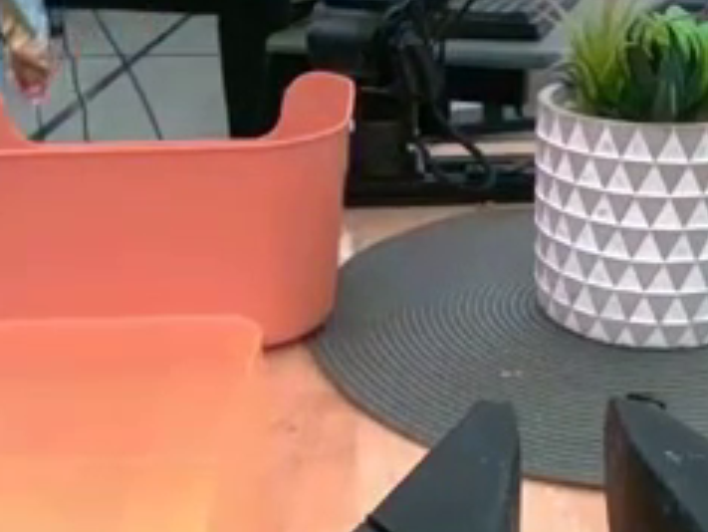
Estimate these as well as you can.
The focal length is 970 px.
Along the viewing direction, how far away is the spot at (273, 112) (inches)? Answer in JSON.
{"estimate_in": 44.5}

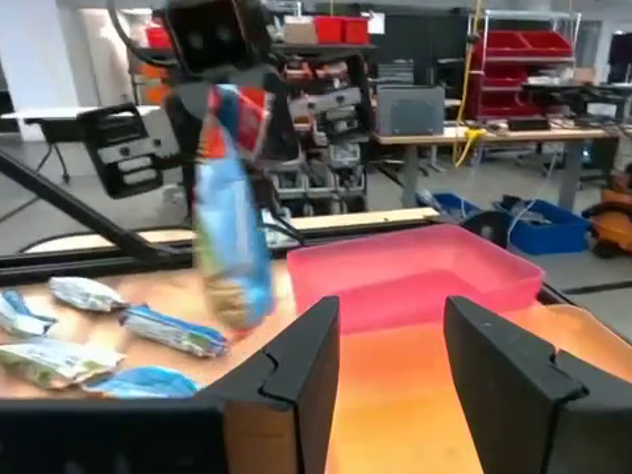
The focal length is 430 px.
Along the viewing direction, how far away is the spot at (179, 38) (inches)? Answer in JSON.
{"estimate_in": 10.9}

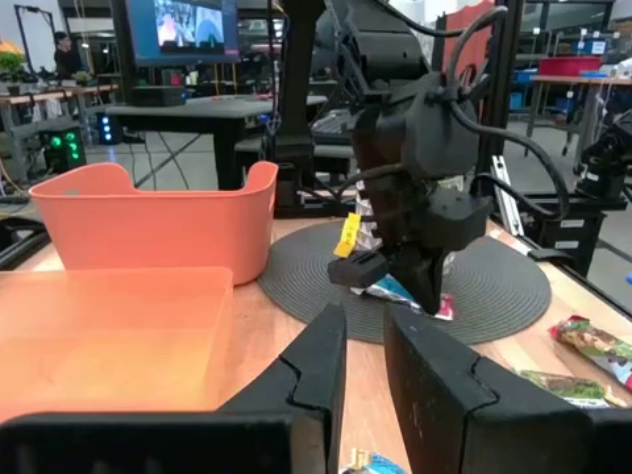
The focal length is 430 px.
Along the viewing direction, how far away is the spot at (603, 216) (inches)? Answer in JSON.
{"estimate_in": 30.6}

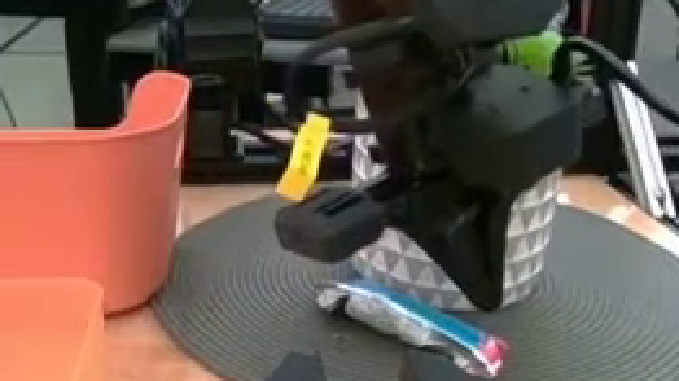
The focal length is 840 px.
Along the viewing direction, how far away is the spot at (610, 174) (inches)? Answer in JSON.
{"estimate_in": 30.8}

